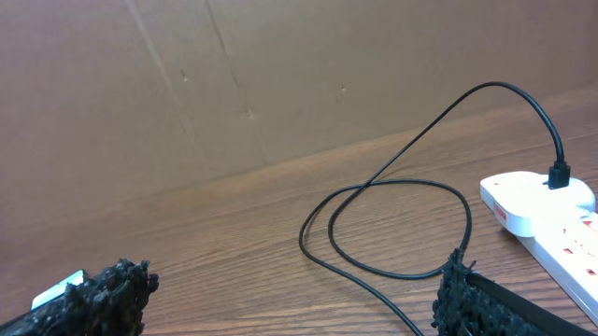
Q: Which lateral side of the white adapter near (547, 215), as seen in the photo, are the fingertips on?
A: left
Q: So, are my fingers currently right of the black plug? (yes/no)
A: no
